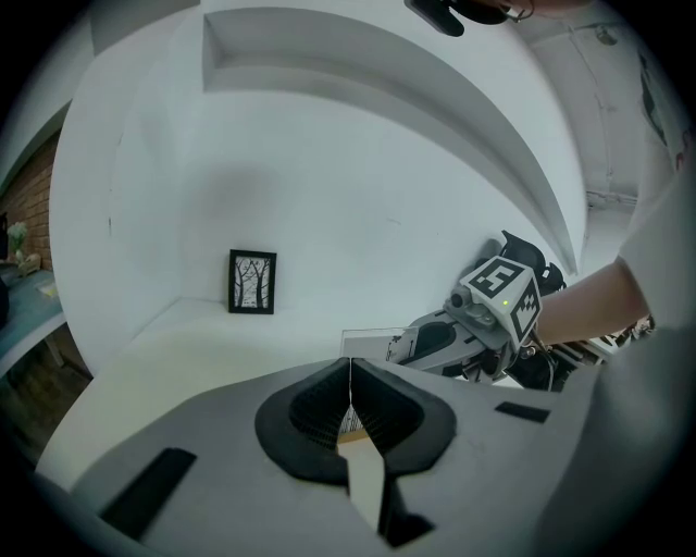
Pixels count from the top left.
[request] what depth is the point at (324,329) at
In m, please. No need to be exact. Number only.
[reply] 0.39
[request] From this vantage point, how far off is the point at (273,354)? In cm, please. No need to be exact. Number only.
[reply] 27
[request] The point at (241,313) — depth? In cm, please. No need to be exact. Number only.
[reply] 36
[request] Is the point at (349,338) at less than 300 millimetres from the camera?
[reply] yes
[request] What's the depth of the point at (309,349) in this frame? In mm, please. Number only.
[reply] 308
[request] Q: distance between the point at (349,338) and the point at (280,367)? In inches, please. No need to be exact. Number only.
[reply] 7
